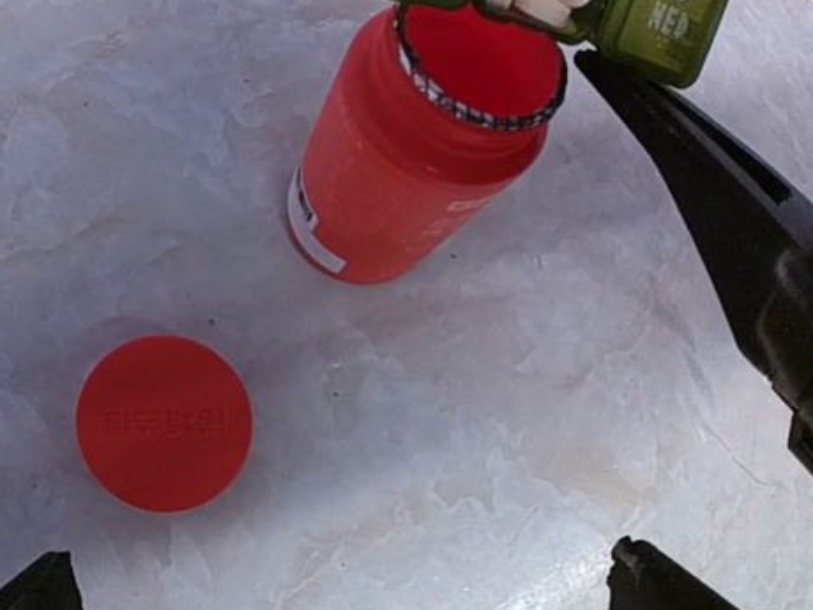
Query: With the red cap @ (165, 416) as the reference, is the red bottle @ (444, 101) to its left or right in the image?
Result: right
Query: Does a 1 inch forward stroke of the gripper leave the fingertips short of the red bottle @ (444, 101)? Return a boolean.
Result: true
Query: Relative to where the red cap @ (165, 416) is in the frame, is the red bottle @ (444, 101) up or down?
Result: up
